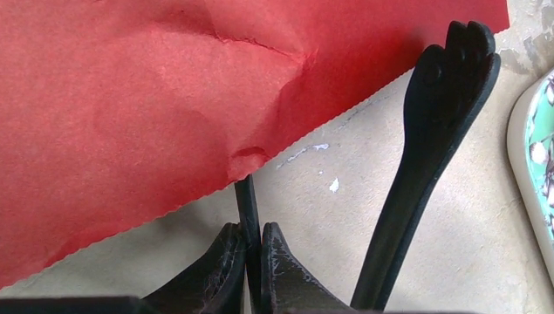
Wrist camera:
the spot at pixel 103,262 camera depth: 15 cm.
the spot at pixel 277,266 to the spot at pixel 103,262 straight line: 9 cm.
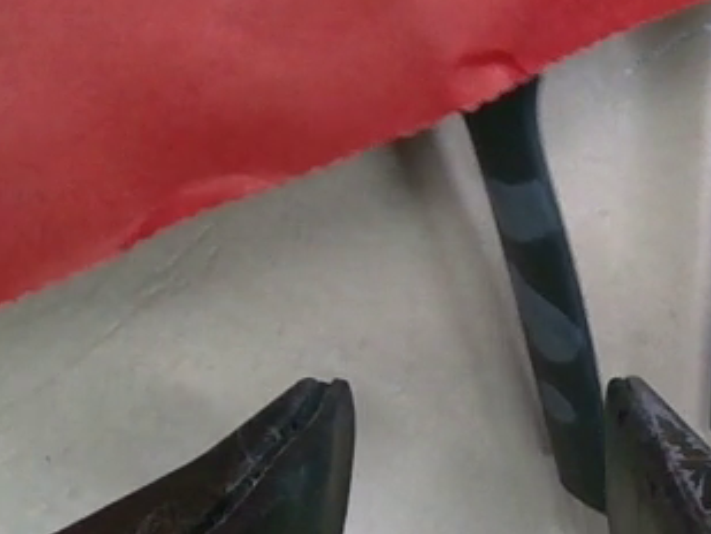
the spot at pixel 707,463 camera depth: 10 cm.
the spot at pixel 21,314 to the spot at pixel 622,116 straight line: 12 cm.
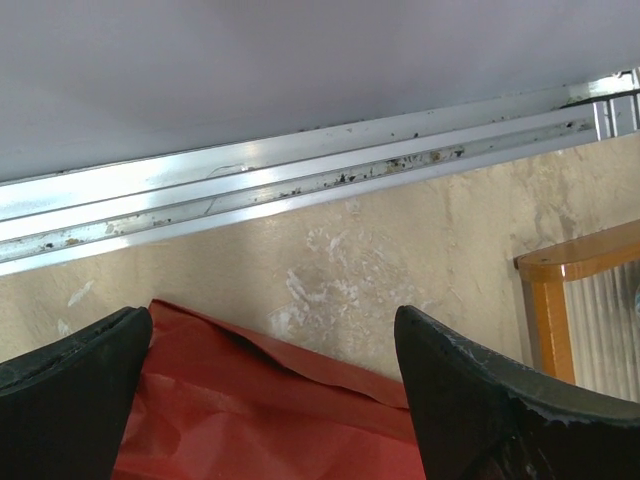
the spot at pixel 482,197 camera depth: 28 cm.
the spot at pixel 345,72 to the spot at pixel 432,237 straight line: 11 cm.
